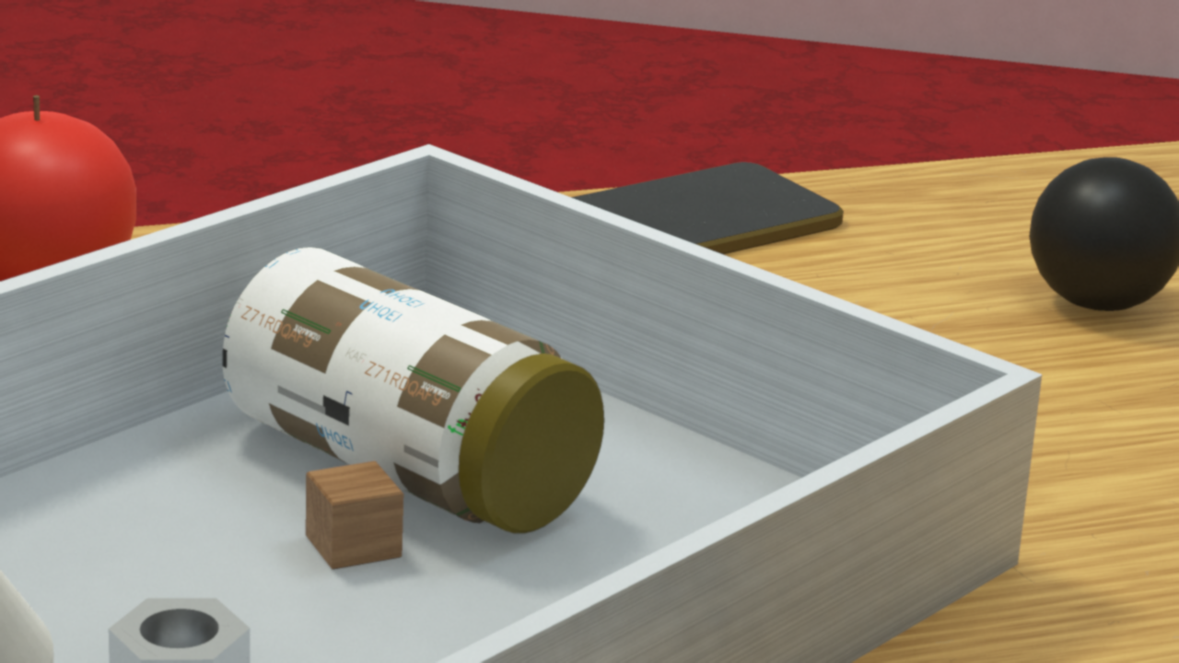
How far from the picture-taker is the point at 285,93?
4252 mm

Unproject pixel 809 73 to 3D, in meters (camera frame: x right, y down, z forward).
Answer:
(0.351, -0.413, 4.466)

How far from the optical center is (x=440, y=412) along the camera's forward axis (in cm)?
96.8

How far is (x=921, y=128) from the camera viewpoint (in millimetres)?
4253

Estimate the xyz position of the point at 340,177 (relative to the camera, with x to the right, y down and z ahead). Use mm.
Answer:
(-99, -61, 1110)

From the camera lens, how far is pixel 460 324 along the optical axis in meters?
0.99

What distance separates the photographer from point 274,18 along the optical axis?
458.2 cm

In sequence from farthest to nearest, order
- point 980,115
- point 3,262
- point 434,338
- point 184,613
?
1. point 980,115
2. point 3,262
3. point 434,338
4. point 184,613

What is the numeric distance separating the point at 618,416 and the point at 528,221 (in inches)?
3.44

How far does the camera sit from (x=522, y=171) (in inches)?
157.42

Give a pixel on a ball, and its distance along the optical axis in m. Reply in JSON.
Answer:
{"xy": [1106, 234], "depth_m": 1.176}

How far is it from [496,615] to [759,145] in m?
3.24

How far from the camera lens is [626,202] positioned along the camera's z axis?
50.57 inches

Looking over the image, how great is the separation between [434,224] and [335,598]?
241 millimetres

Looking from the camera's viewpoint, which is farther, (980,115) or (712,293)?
(980,115)

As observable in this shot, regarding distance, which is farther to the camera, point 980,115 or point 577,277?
point 980,115

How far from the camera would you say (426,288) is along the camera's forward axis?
1.16 meters

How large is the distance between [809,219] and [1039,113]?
3.14 m
